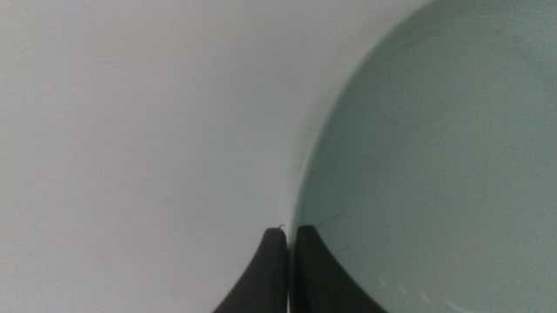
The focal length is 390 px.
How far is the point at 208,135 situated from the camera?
0.24 metres

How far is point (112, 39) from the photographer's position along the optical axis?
225 millimetres

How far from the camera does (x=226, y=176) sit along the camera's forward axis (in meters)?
0.24

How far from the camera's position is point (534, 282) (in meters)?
0.19

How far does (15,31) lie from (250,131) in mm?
139

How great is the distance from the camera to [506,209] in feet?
0.59

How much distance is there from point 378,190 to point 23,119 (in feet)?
0.63

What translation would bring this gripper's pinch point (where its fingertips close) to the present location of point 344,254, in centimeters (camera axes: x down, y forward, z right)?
(1.1, 4.5, 2.2)

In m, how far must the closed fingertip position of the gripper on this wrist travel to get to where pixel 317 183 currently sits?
0.05

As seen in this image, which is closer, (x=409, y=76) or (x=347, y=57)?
(x=409, y=76)

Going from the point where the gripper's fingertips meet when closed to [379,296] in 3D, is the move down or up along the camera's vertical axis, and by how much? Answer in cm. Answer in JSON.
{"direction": "down", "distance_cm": 3.0}

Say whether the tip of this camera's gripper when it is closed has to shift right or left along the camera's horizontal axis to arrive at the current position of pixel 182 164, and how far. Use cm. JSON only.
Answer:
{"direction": "left", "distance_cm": 6.3}

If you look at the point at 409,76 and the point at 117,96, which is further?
the point at 117,96

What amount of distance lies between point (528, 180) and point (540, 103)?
3.5cm

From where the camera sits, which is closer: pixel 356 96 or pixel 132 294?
pixel 356 96

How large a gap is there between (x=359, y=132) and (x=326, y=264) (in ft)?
0.27

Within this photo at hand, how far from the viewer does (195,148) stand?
234 mm

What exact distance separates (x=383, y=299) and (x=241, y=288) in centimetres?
10.7

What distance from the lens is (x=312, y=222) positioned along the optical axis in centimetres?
16.0

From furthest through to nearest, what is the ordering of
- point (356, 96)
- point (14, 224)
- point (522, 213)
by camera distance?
point (14, 224), point (522, 213), point (356, 96)

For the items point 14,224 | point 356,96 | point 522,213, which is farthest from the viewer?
point 14,224

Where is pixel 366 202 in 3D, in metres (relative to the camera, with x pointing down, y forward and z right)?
(0.018, 0.164, 0.035)

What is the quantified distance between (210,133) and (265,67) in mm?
53

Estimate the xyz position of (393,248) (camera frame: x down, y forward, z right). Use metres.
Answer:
(0.038, 0.169, 0.047)

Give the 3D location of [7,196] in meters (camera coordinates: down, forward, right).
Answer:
(0.021, 0.216, -0.150)

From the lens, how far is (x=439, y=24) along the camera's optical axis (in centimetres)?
16.2

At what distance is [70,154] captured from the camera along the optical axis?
0.22 m
